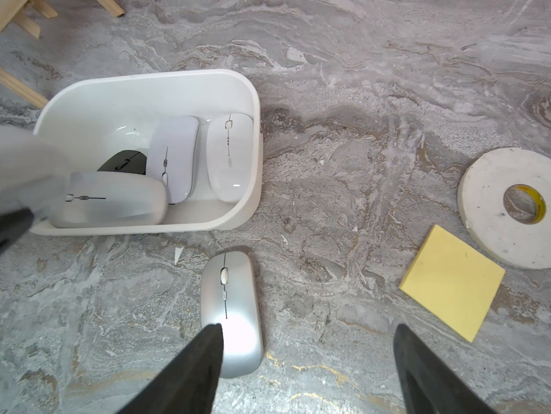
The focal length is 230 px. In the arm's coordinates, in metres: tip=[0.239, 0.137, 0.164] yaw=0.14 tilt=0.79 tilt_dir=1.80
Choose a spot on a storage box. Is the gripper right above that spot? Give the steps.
Storage box: at (152, 77)
Where the gripper would land: (323, 306)
Offset right in the image ≈ -0.186 m
Offset up in the image ≈ 0.225 m
Image right, in the arm's axes = (cos(yaw), sin(yaw)) = (cos(0.14), sin(0.14)) = (0.990, 0.140)
Image up, in the arm's axes = (-sin(yaw), cos(yaw)) = (-0.140, 0.990)
Move = offset right * image right + offset up * image up = -0.186 * (0.990, 0.140) + 0.225 * (-0.140, 0.990) = (-0.216, 0.197) m
Target = tip + move = (0.239, 0.137) + (-0.216, 0.197) = (0.023, 0.334) m
Length of the move = sqrt((-0.216)^2 + 0.197^2) = 0.292 m
Lined up (within 0.02 m)? 0.292 >= 0.02, so no
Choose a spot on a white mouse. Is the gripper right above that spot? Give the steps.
White mouse: at (112, 198)
Where the gripper would land: (323, 306)
Offset right in the image ≈ -0.209 m
Offset up in the image ≈ 0.095 m
Image right, in the arm's axes = (cos(yaw), sin(yaw)) = (cos(0.14), sin(0.14)) = (0.990, 0.140)
Image up, in the arm's axes = (-sin(yaw), cos(yaw)) = (-0.140, 0.990)
Move = offset right * image right + offset up * image up = -0.209 * (0.990, 0.140) + 0.095 * (-0.140, 0.990) = (-0.220, 0.065) m
Target = tip + move = (0.239, 0.137) + (-0.220, 0.065) = (0.019, 0.202) m
Length of the move = sqrt((-0.220)^2 + 0.065^2) = 0.229 m
Lined up (within 0.02 m)? 0.229 >= 0.02, so no
